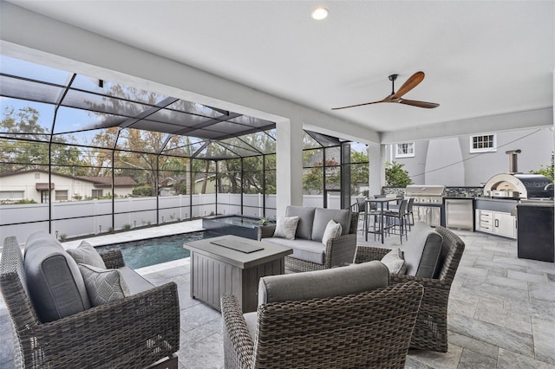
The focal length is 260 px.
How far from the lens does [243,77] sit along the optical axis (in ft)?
13.1

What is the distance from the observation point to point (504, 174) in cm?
646

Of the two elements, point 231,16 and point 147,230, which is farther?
point 147,230

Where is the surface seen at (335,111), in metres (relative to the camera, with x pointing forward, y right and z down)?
(5.82, 1.28, -1.63)

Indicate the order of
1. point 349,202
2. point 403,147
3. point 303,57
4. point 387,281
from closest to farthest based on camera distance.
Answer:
point 387,281 → point 303,57 → point 349,202 → point 403,147

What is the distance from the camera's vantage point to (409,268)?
2041mm

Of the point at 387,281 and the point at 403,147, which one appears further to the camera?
the point at 403,147

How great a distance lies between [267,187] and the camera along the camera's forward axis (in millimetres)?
9500

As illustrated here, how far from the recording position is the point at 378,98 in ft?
16.3

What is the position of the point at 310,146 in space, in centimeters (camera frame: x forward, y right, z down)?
(808, 101, -117)

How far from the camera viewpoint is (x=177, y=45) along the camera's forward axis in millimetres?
3068

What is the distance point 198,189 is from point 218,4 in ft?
29.0

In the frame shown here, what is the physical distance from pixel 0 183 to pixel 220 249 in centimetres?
645

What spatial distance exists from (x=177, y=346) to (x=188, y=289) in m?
1.61

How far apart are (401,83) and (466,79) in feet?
3.26

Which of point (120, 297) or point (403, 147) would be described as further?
point (403, 147)

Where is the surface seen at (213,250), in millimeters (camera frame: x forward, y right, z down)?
(2779, -678, 706)

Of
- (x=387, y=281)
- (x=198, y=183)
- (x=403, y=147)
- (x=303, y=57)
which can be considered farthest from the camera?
(x=403, y=147)

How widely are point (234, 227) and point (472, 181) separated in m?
9.61

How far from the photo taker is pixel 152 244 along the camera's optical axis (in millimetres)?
6781

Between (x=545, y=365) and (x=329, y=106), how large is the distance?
4687 mm

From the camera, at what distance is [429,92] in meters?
4.67

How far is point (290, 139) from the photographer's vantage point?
16.9ft
